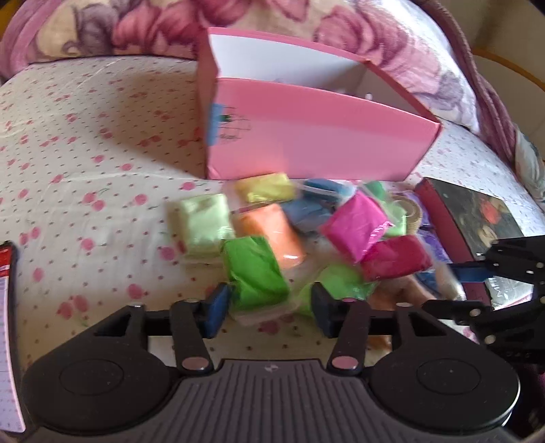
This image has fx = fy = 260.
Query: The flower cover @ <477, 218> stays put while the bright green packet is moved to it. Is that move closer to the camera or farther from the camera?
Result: farther
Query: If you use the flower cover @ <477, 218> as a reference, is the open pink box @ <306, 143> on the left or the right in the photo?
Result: left
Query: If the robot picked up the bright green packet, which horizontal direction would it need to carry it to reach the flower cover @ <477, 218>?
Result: right
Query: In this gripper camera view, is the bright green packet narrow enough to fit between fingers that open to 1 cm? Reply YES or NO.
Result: NO
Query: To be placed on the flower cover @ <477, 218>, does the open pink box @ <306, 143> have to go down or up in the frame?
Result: down
